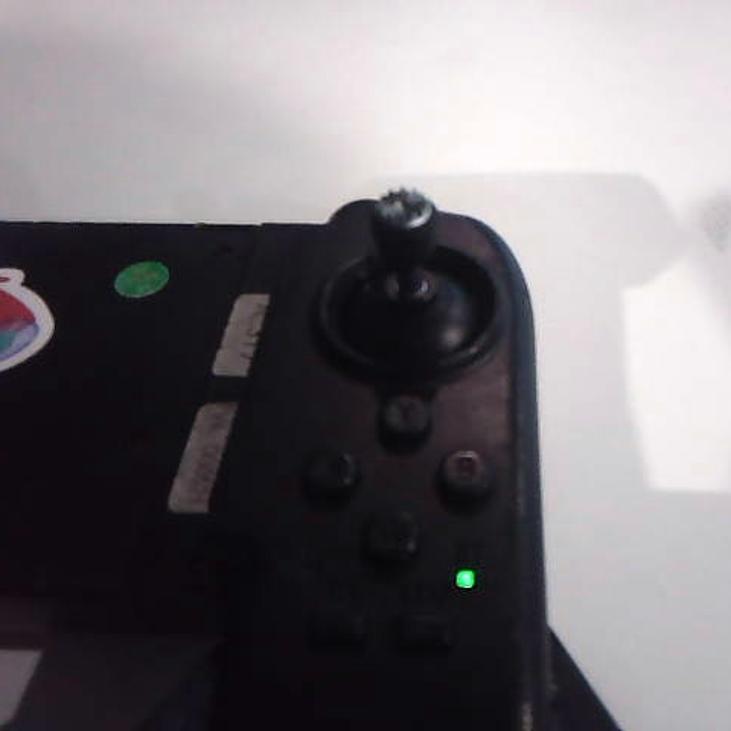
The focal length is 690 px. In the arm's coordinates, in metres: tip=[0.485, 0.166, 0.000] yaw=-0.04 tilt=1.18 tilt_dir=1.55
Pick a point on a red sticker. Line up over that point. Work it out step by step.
Red sticker: pixel (6, 320)
Spot straight below the gripper: (391, 633)
Gap right in the picture ≈ -0.071 m
Gap up in the picture ≈ 0.050 m
Picture right, in the arm's axes = (cos(yaw), sin(yaw)) = (cos(-0.04), sin(-0.04)) = (0.999, -0.040)
Picture up, in the arm's axes = (-sin(yaw), cos(yaw)) = (0.040, 0.999)
Move = gap right * picture right + gap up * picture up = -0.071 * (0.999, -0.040) + 0.050 * (0.040, 0.999) = (-0.069, 0.053) m
Target = tip + move = (0.485, 0.166) + (-0.069, 0.053) = (0.416, 0.219) m
Distance to move = sqrt((-0.069)^2 + 0.053^2) = 0.087 m
Lined up already (within 0.02 m)? 0.087 >= 0.02, so no
